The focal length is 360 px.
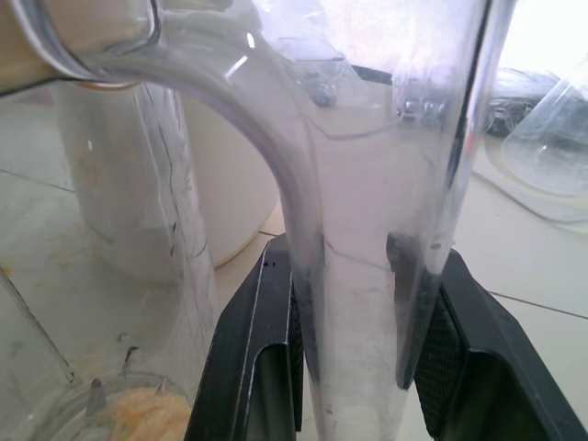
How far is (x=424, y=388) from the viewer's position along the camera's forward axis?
70mm

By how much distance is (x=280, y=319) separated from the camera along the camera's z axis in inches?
2.49

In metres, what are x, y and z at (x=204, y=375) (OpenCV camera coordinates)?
(-0.014, 0.025, 0.058)

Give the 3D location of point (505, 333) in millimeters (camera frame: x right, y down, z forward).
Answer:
(38, 20, 63)

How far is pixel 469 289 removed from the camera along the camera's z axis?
71mm

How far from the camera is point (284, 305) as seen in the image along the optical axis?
0.215 feet

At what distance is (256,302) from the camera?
2.57 inches

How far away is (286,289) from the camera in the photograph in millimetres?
68

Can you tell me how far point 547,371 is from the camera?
0.06 m

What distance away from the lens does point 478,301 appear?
6.8 cm

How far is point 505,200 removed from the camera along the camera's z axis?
0.34m
